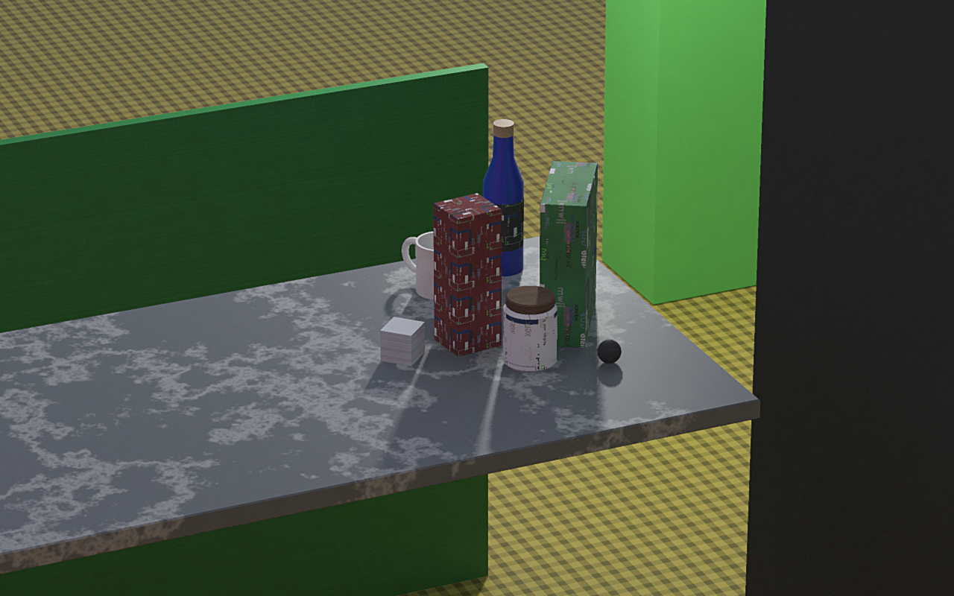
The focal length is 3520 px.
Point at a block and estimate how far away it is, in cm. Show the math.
Location: (402, 341)
Edges: (398, 364), (406, 319)
Apparent span = sqrt((406 - 398)**2 + (364 - 319)**2) = 46 px
Physical span ~ 6.4 cm
Distance from the camera = focal length * physical span / apparent span = 3520 * 6.4 / 46 = 489.7 cm
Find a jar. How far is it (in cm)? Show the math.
Location: (530, 329)
Edges: (530, 285), (530, 372)
Apparent span = 372 - 285 = 87 px
Physical span ~ 12.1 cm
Distance from the camera = focal length * physical span / apparent span = 3520 * 12.1 / 87 = 489.6 cm
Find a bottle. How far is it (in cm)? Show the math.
Location: (507, 196)
Edges: (503, 119), (503, 276)
Apparent span = 276 - 119 = 157 px
Physical span ~ 23.8 cm
Distance from the camera = focal length * physical span / apparent span = 3520 * 23.8 / 157 = 533.6 cm
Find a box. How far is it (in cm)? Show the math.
Location: (570, 246)
Edges: (566, 346), (569, 161)
Apparent span = sqrt((569 - 566)**2 + (346 - 161)**2) = 185 px
Physical span ~ 26.4 cm
Distance from the camera = focal length * physical span / apparent span = 3520 * 26.4 / 185 = 502.3 cm
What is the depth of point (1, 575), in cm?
551.4
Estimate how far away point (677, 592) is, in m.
5.85
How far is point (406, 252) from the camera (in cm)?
514.6
